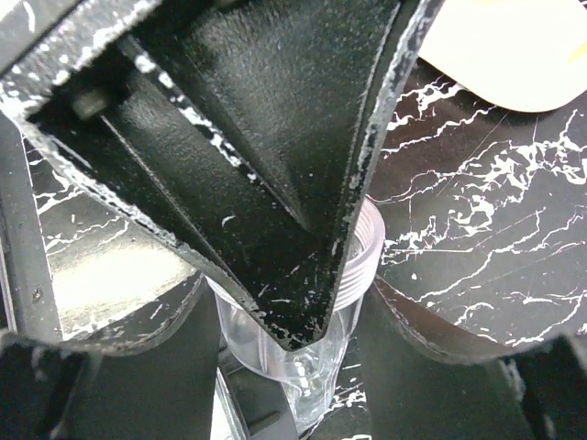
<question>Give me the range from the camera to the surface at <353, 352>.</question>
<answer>About 296 millimeters</answer>
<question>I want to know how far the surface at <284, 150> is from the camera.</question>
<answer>About 67 millimeters</answer>
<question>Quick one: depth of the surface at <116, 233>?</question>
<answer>About 308 millimeters</answer>
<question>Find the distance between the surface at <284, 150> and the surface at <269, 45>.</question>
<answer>About 18 millimeters</answer>
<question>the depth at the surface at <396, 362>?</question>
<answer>About 73 millimeters</answer>
